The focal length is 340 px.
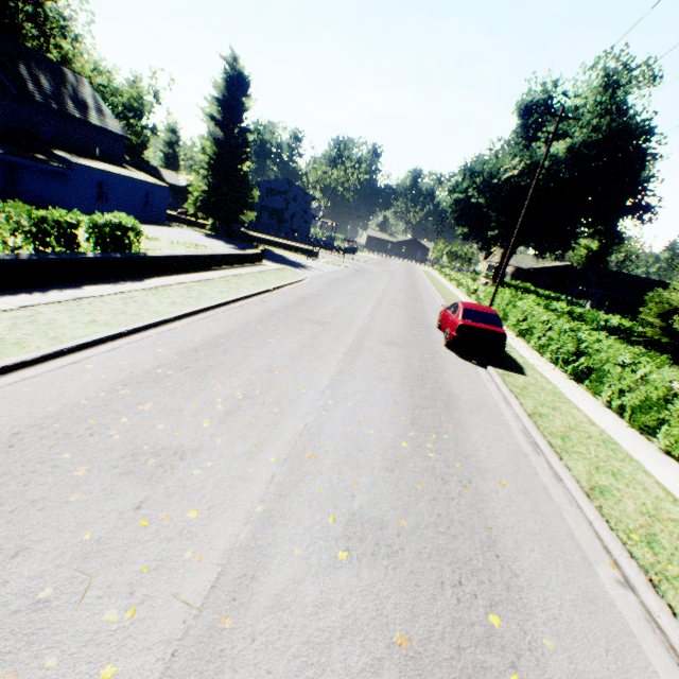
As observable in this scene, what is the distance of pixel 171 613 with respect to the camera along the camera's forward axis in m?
2.63

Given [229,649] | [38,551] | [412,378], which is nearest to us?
[229,649]

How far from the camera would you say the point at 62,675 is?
7.14 feet

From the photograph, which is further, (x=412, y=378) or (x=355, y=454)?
(x=412, y=378)

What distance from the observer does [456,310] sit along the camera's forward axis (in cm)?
1284

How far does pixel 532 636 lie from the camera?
10.3 feet

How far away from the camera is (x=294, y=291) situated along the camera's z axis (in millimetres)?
16109

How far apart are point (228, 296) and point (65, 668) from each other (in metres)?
10.5

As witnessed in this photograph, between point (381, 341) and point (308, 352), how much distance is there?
344 cm

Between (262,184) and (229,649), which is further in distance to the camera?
(262,184)

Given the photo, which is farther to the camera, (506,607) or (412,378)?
(412,378)

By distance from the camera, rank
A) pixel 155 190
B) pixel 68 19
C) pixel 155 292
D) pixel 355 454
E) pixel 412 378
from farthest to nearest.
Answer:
1. pixel 68 19
2. pixel 155 190
3. pixel 155 292
4. pixel 412 378
5. pixel 355 454

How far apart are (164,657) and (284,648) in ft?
2.77

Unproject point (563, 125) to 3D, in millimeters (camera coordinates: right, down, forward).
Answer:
(21047, -20052, 31844)

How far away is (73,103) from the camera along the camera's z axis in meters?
28.3

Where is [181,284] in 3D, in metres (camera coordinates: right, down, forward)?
(-5.52, -1.91, 11.89)

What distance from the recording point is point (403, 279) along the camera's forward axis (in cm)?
3584

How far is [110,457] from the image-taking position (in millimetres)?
3961

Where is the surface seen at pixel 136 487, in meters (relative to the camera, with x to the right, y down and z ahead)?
(-2.19, 1.59, 3.65)

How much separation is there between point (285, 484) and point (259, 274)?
48.7 ft

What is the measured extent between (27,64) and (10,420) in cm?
3715

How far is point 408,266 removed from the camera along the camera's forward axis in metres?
65.2

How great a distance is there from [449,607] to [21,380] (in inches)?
247
